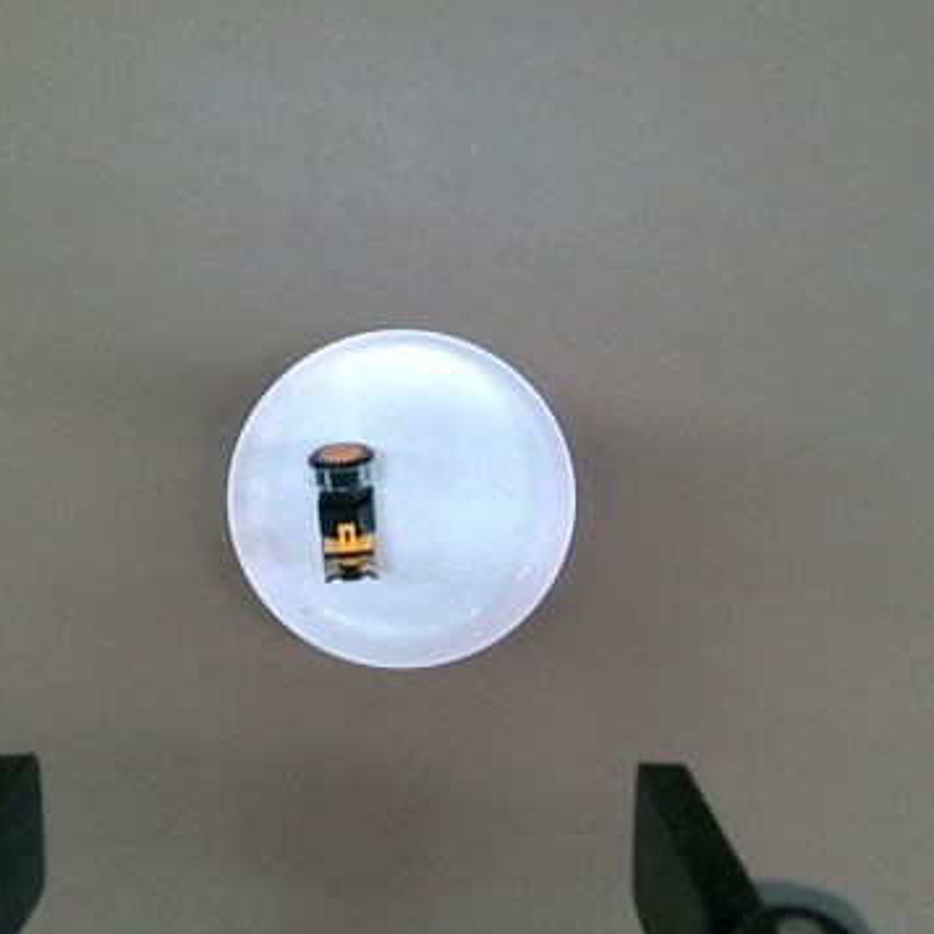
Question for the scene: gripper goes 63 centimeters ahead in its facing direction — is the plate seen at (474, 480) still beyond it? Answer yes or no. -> No.
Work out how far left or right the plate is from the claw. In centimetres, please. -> right: 4.7
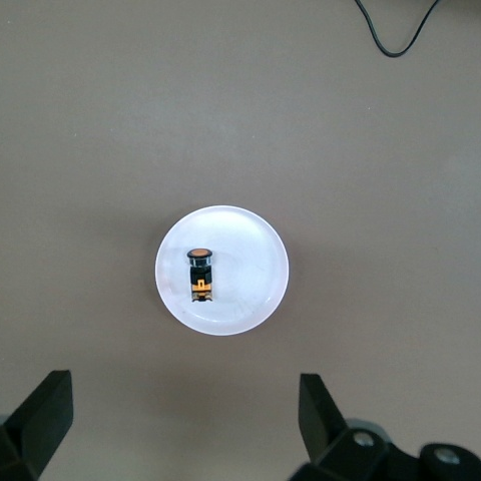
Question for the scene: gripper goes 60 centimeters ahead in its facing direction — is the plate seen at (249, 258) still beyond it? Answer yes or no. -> No.
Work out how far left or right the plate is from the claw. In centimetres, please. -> right: 6.2
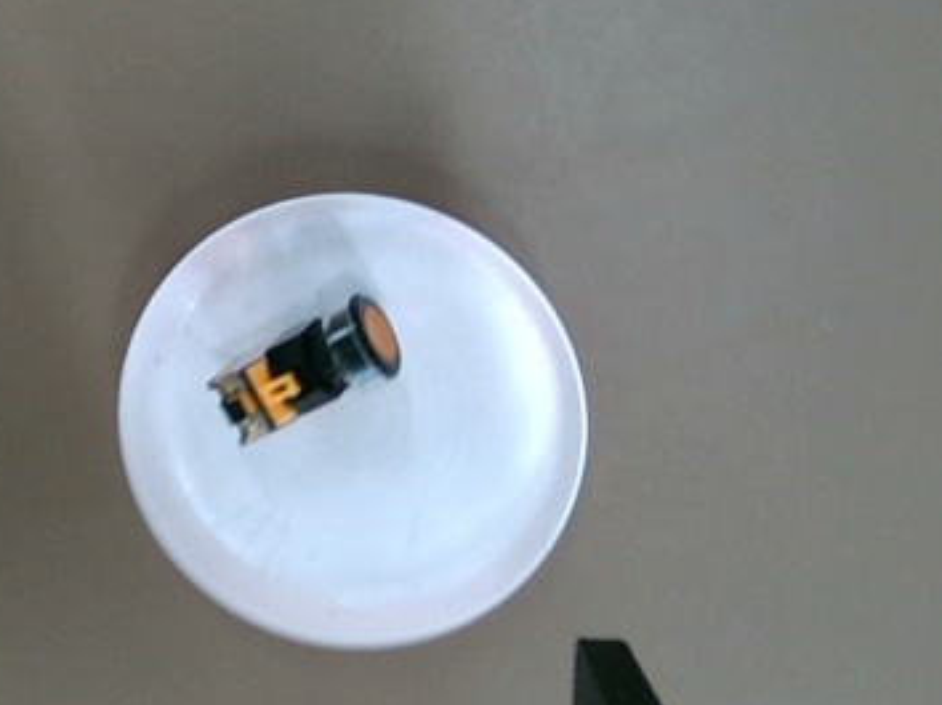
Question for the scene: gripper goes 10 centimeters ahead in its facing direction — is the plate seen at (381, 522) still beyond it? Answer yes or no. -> Yes.
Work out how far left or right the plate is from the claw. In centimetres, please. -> right: 2.6
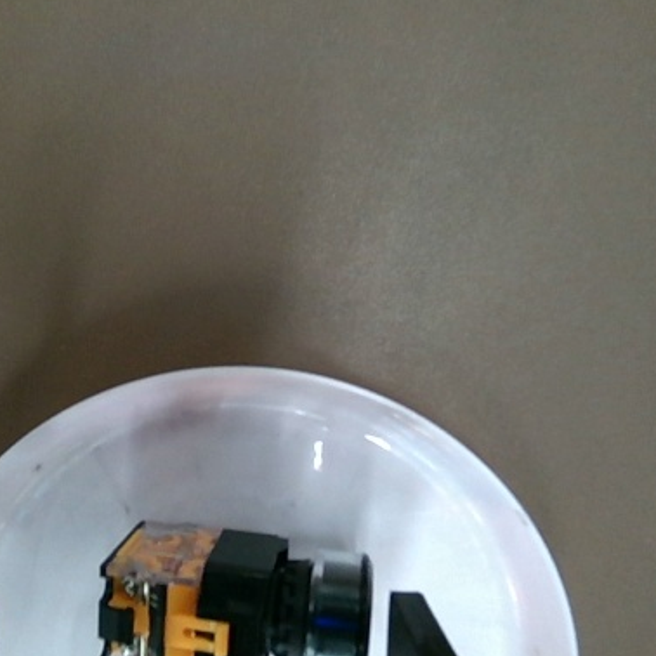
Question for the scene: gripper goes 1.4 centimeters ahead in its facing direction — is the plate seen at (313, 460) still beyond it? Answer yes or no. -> Yes.
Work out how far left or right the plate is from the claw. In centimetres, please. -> right: 3.1
